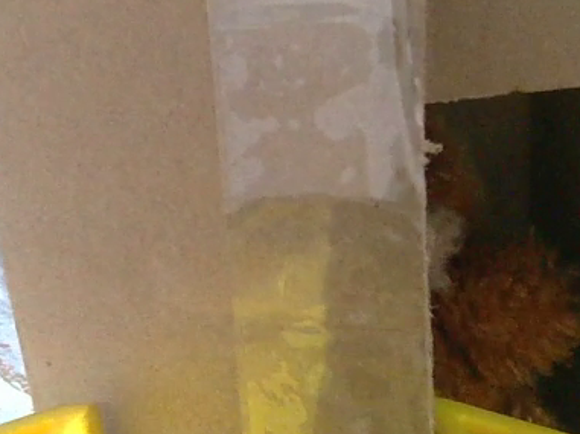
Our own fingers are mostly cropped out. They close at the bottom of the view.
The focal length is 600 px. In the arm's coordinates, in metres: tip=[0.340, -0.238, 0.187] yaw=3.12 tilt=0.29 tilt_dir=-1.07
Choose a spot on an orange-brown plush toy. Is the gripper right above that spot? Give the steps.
Orange-brown plush toy: pixel (510, 309)
Spot straight below the gripper: (250, 432)
Gap right in the picture ≈ 0.057 m
Gap up in the picture ≈ -0.004 m
Picture right, in the arm's axes = (cos(yaw), sin(yaw)) = (cos(3.12), sin(3.12)) = (-1.000, 0.022)
Picture up, in the arm's axes = (-sin(yaw), cos(yaw)) = (-0.022, -1.000)
Move = gap right × picture right + gap up × picture up = 0.057 × (-1.000, 0.022) + (-0.004) × (-0.022, -1.000) = (-0.057, 0.005) m
Target = tip + move = (0.340, -0.238) + (-0.057, 0.005) = (0.283, -0.233) m
Length of the move = √((-0.057)² + 0.005²) = 0.057 m
Lined up (within 0.02 m)? 0.057 ≥ 0.02, so no
